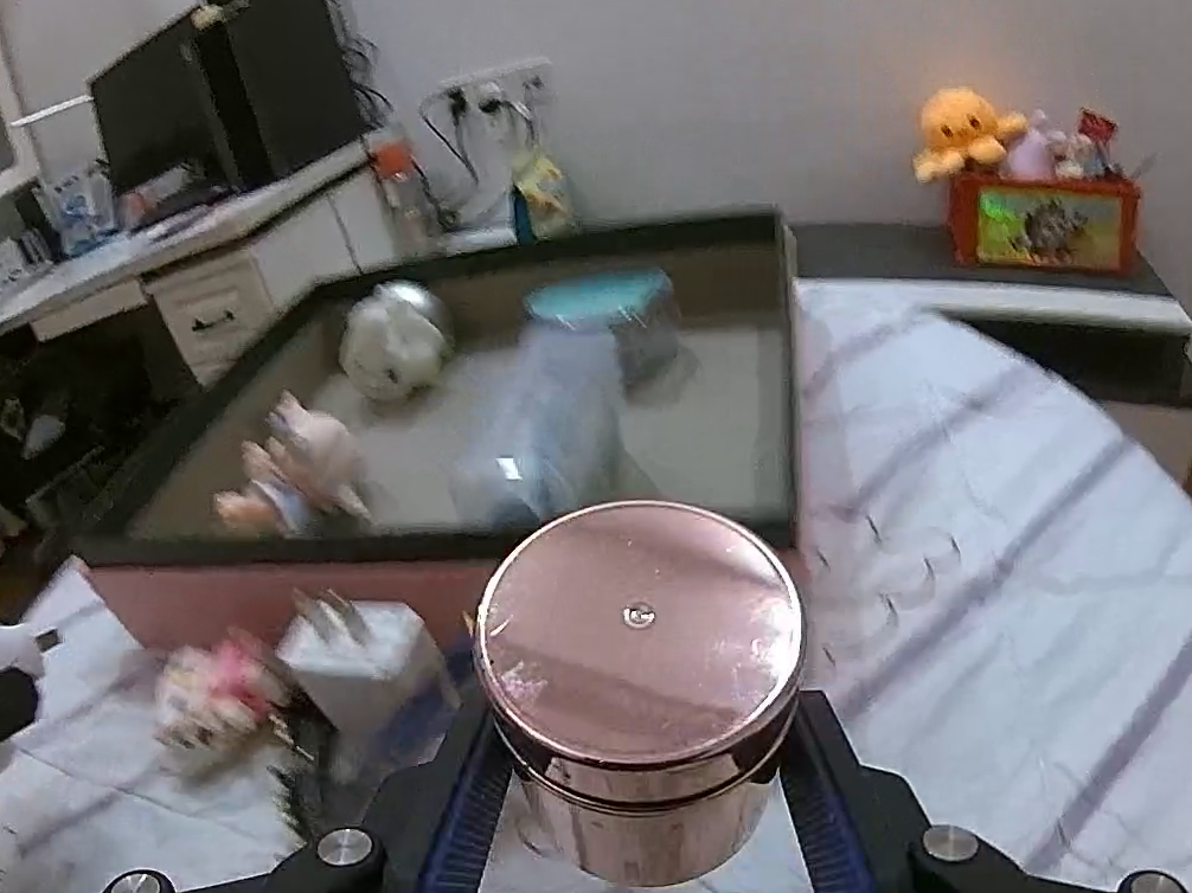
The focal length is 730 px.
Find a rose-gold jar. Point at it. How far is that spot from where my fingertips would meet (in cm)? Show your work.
Where the fingertips would meet: pixel (646, 727), depth: about 12.9 cm
Rose-gold jar: pixel (645, 687), depth: about 8.8 cm
Ahead = object depth - fingertip depth = 8.8 - 12.9 = -4.1 cm
Right of the fingertips: about 0.0 cm
Down from the fingertips: about -1.7 cm
Straight-line distance = sqrt(ahead^2 + right^2 + down^2) = sqrt((-4.1)^2 + 0.0^2 + (-1.7)^2) = 4.4 cm
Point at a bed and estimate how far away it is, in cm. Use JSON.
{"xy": [1012, 545], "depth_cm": 21.8}
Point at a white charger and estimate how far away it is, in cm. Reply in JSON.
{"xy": [360, 663], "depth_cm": 17.8}
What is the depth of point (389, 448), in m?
0.334
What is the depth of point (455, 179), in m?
1.398
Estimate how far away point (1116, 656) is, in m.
0.178
